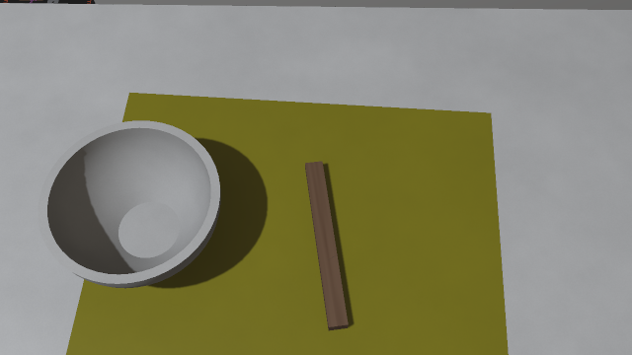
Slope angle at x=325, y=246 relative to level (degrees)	0
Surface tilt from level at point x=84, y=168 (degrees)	73
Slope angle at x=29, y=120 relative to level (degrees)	0
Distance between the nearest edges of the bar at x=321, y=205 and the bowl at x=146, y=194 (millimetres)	58
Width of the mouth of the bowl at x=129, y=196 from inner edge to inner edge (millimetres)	87
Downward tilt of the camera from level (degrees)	63
